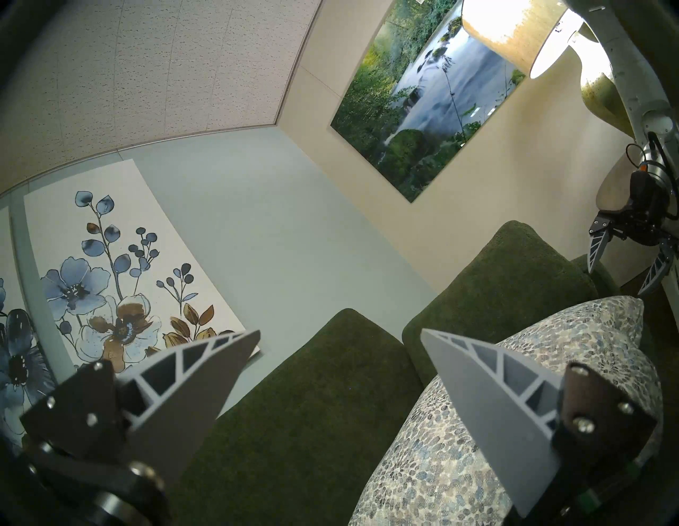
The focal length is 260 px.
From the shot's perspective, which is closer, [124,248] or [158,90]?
[124,248]

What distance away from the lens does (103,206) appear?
100.9cm

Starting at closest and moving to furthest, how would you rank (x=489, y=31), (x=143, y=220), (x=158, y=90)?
(x=489, y=31), (x=143, y=220), (x=158, y=90)

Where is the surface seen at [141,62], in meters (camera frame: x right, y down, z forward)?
(-0.979, -0.997, 0.984)

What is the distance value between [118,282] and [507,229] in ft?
4.367

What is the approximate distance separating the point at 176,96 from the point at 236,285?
1165 mm

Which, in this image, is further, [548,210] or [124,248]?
[548,210]

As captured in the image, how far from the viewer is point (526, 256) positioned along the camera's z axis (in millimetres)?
524

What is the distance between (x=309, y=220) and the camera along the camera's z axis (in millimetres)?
1628

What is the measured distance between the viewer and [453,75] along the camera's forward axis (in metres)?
1.185

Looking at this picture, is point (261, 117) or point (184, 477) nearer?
point (184, 477)

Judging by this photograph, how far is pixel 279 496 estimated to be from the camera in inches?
18.86

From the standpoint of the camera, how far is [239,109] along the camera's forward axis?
1691 millimetres

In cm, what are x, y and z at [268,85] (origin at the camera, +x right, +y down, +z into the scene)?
(-50.5, -127.7, 170.1)

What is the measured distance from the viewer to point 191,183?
134.6cm

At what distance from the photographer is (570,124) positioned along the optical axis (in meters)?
0.956

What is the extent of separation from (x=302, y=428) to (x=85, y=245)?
3.656ft

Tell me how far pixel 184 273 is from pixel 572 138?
1.864m

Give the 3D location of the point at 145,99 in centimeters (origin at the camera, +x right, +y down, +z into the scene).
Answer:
(-104.5, -89.2, 115.6)

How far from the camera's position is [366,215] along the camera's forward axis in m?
1.918

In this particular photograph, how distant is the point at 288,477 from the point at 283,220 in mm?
1271

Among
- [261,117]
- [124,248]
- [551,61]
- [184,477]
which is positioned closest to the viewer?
[184,477]

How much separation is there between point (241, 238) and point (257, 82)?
1.151 metres
